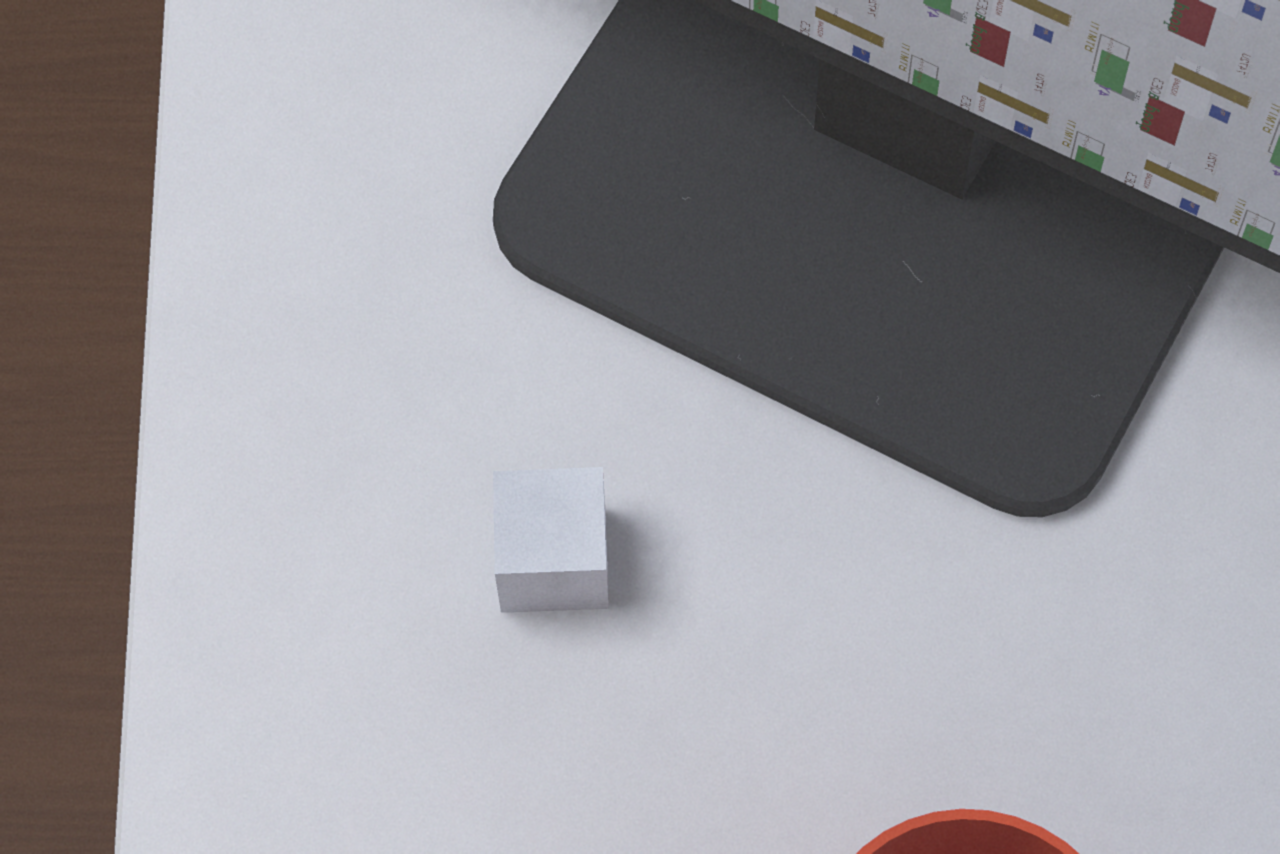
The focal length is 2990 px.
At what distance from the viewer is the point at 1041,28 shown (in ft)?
2.80

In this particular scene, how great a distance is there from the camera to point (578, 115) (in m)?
1.00

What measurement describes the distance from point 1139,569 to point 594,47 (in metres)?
0.25

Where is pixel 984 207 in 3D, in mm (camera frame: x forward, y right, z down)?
(983, 113, -72)

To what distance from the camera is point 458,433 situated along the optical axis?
964 millimetres

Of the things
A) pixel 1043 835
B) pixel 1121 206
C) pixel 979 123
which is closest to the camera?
pixel 1043 835

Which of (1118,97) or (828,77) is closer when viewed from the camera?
(1118,97)

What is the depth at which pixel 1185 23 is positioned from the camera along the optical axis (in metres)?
0.81

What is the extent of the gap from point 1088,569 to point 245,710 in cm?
26.8

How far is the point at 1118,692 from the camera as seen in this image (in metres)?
0.93

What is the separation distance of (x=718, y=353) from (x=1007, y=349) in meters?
0.09

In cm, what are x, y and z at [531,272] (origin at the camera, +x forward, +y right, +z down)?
(97.8, -3.6, -5.1)

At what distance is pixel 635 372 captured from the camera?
0.97 meters

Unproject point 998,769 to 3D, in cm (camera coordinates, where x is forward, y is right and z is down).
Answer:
(91.6, 11.0, 10.5)

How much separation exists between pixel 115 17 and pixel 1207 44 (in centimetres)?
133.6

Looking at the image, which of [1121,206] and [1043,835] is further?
[1121,206]

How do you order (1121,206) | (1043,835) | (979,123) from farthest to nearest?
(1121,206)
(979,123)
(1043,835)

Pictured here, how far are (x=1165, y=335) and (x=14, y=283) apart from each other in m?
1.15

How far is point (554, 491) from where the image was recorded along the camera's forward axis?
91.8cm

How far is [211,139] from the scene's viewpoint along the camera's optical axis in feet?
3.31

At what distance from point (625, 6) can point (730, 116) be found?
5.6cm

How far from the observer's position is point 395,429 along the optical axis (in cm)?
96.4
